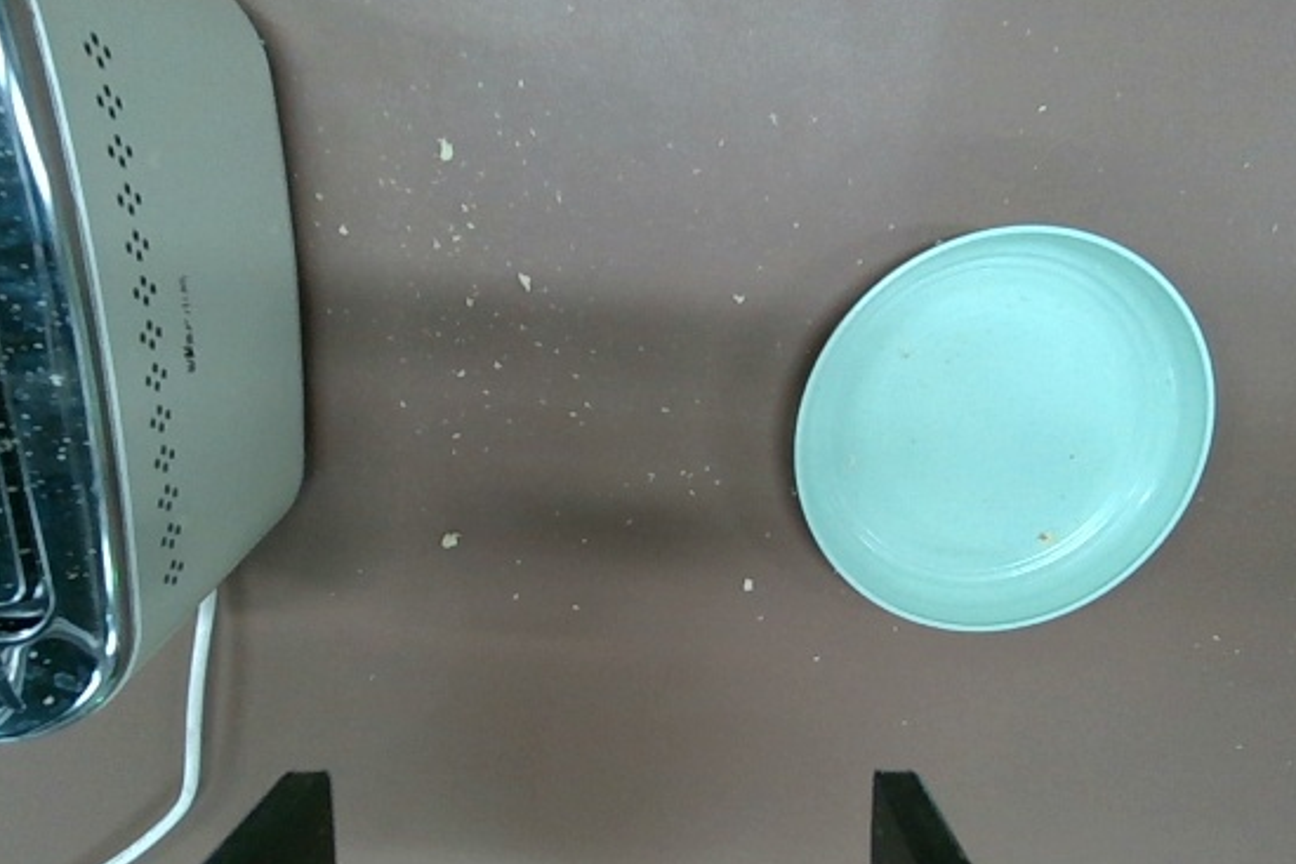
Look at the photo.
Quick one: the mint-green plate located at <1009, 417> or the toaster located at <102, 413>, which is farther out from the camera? mint-green plate
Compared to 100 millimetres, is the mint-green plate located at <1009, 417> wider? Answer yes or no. Yes.
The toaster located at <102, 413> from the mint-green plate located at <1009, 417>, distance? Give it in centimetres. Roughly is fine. 38
